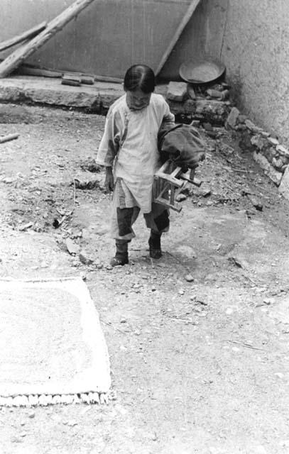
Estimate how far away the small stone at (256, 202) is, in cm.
575.0
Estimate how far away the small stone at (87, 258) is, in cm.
422.3
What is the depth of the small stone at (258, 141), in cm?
669.5
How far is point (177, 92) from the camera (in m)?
7.36
